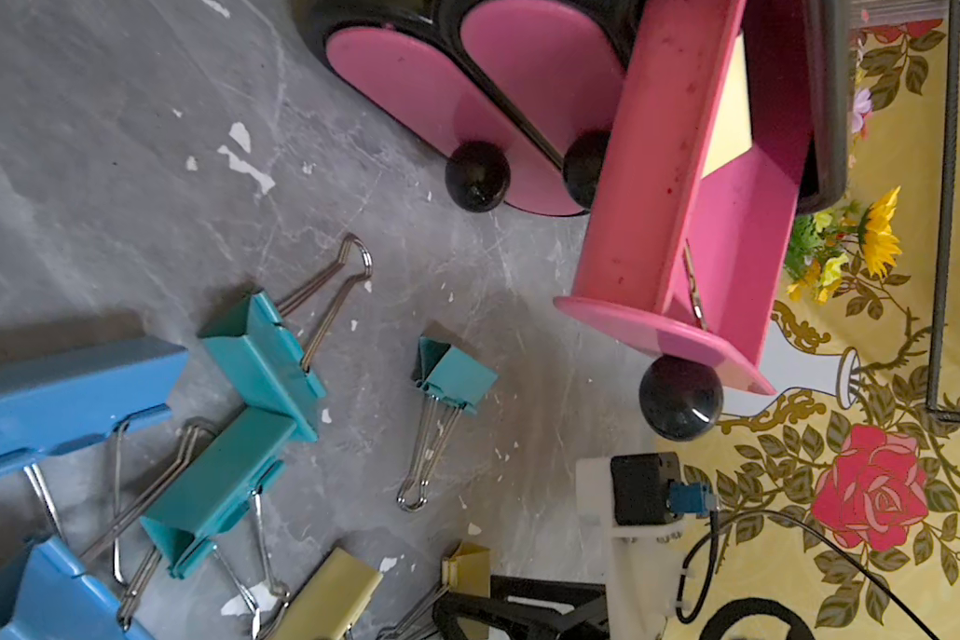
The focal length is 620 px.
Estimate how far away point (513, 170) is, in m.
0.314
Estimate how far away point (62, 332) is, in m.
0.171
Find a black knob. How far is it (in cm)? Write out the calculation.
Location: (682, 388)
Edge pixels: (638, 389), (720, 411)
Apparent size = sqrt((720 - 638)^2 + (411 - 389)^2) = 85 px
Actual size ≈ 2.9 cm
Depth = focal length * actual size / apparent size = 620 * 2.9 / 85 = 21.2 cm
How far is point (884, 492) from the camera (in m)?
0.678
